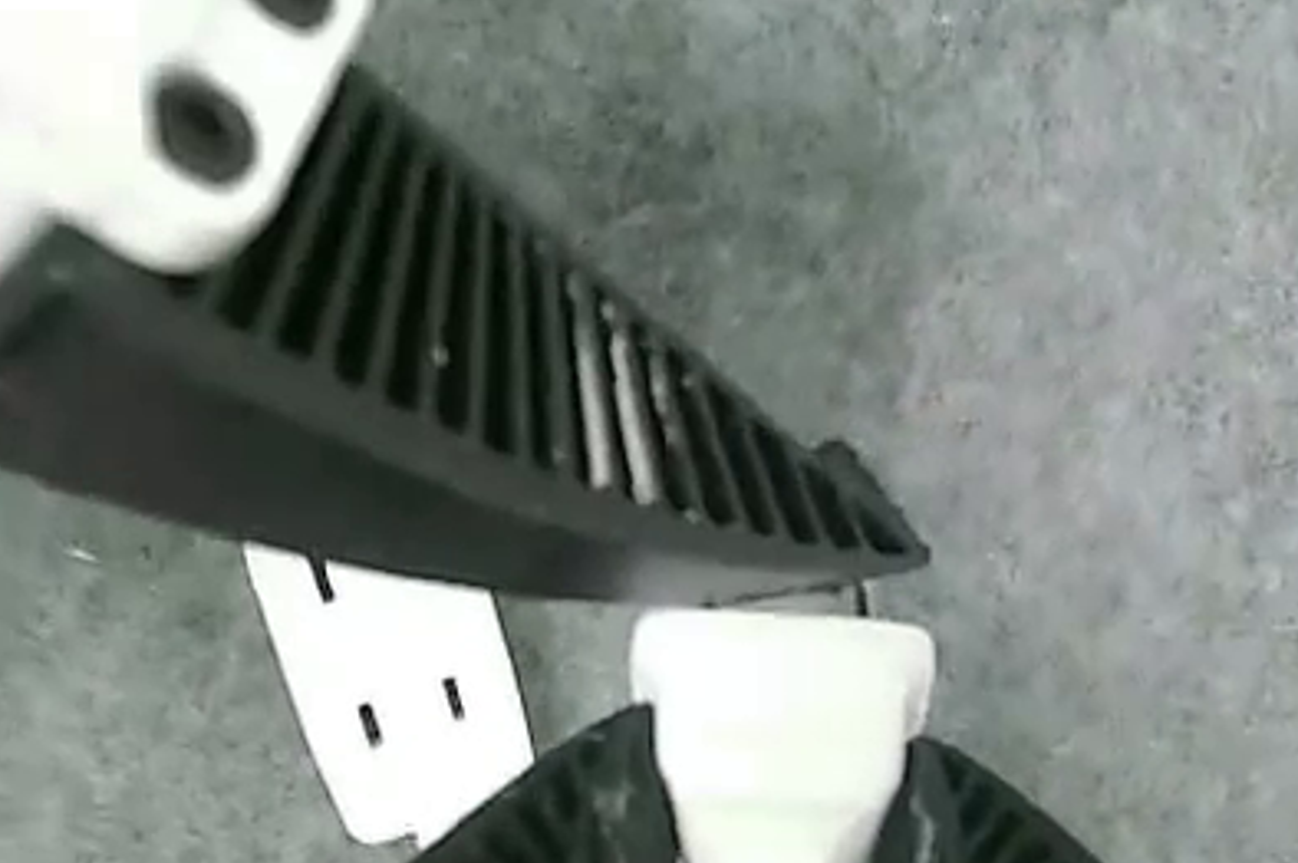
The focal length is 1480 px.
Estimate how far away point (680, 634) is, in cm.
11.8
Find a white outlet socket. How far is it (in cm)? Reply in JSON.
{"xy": [383, 686], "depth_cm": 20.7}
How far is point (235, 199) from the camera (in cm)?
7.0
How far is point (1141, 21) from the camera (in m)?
0.251
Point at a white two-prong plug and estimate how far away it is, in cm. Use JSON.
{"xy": [769, 752], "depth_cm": 11.4}
